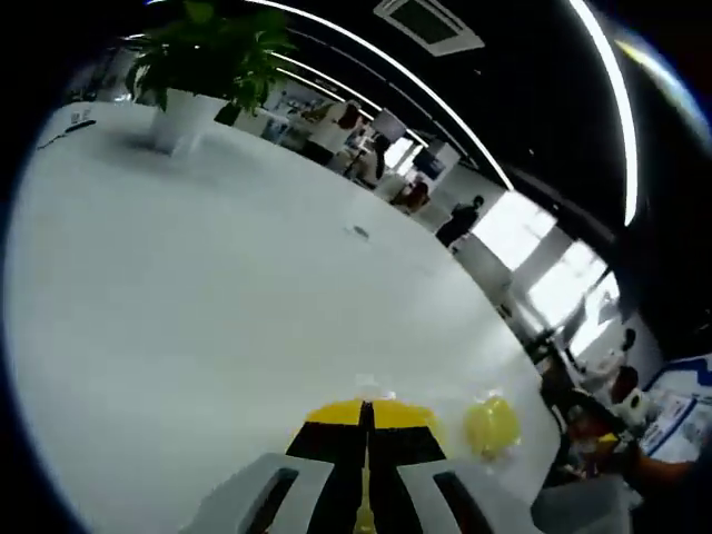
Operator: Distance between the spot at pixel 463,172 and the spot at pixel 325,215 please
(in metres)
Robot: around 6.555 m
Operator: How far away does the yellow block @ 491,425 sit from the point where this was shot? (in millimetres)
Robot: around 200 mm
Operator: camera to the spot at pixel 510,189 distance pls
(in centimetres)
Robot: around 452.8 cm
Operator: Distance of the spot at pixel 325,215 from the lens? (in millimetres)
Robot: around 453 mm
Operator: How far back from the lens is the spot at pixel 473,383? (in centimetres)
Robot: around 32.0 cm
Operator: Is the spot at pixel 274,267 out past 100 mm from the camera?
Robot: yes
